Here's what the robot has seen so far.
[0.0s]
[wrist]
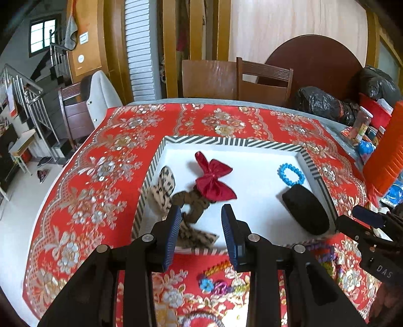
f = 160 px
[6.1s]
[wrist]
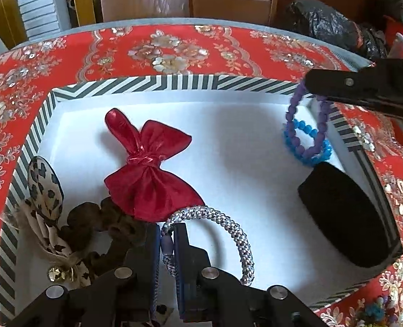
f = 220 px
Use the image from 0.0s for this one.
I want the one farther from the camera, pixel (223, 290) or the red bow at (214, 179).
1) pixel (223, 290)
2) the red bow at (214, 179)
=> 2)
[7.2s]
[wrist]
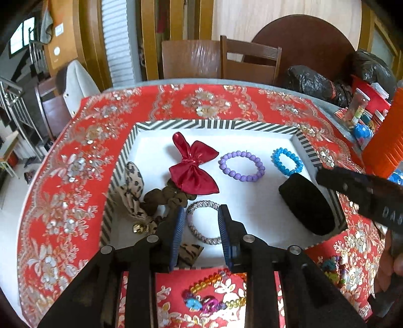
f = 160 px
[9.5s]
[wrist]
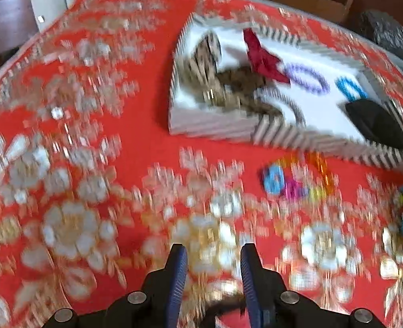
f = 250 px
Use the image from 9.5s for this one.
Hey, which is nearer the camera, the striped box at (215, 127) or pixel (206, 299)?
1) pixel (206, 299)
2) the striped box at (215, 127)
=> 1)
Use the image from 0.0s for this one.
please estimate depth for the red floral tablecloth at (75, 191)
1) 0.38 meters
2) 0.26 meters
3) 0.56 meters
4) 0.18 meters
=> 2)
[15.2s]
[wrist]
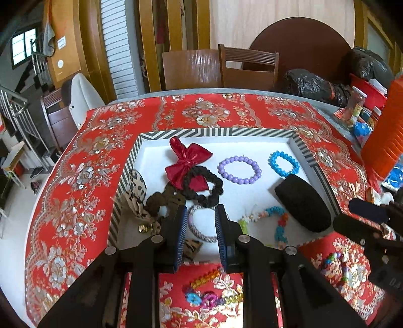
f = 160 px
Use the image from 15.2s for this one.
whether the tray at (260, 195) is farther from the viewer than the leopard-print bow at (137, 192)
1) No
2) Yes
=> 2)
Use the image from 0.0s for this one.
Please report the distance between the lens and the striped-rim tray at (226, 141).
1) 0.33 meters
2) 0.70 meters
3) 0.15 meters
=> 1)
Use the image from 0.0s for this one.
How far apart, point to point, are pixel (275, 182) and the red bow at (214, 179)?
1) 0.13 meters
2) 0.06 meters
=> 1)
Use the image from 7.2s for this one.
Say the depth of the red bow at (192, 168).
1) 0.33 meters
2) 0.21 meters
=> 2)
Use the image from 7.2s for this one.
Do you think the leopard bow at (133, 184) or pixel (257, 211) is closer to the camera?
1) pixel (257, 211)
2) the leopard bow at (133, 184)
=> 2)
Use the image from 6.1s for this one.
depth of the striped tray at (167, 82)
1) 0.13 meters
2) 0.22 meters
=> 2)
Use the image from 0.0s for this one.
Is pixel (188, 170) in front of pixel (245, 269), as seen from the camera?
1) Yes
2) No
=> 2)
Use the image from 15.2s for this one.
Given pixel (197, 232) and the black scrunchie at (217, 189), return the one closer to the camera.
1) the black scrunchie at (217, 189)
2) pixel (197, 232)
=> 2)
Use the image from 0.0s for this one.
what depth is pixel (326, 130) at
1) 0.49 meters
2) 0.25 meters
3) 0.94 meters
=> 1)
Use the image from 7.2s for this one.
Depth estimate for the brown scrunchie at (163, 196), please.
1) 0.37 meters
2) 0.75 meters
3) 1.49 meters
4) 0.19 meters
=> 4)
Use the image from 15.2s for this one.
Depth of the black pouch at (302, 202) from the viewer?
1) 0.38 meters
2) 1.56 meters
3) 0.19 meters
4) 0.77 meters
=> 3)
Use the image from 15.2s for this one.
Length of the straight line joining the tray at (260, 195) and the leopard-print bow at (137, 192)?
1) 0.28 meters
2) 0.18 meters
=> 2)
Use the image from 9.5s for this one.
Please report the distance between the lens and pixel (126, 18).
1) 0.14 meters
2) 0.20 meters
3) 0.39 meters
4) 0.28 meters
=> 3)
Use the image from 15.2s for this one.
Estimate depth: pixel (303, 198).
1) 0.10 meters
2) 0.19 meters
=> 2)
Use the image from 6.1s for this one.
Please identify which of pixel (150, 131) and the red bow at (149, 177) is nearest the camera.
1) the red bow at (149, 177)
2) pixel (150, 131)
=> 1)
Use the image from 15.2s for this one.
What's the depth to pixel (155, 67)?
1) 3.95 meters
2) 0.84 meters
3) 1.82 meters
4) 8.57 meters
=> 2)
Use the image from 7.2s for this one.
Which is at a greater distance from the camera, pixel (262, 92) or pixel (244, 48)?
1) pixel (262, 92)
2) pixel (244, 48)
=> 2)
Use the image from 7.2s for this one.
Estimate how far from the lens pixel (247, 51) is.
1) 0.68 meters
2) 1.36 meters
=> 1)
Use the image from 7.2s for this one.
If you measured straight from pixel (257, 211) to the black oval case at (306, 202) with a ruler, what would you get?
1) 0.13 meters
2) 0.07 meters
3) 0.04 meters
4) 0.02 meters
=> 2)
